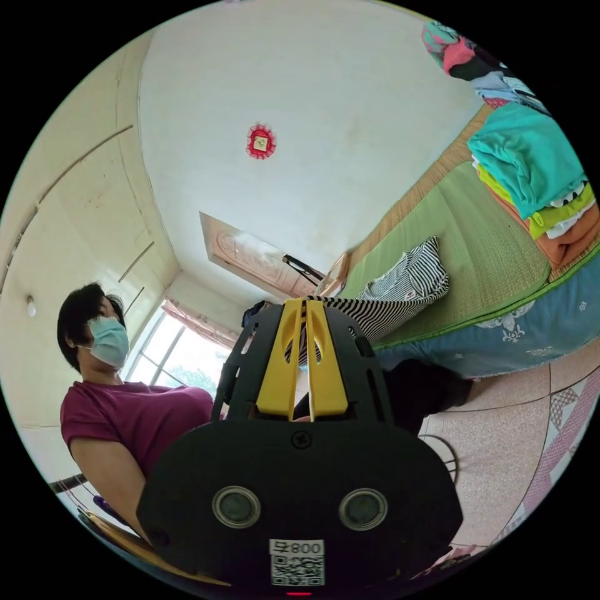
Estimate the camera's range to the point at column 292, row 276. Depth: 2.78 m.
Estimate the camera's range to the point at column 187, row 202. Depth: 2.02 m.
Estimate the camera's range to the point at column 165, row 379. Depth: 3.34 m.
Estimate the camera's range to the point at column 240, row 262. Depth: 3.03 m.
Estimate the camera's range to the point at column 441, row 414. Depth: 0.74 m.
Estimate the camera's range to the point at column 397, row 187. Depth: 1.08 m.
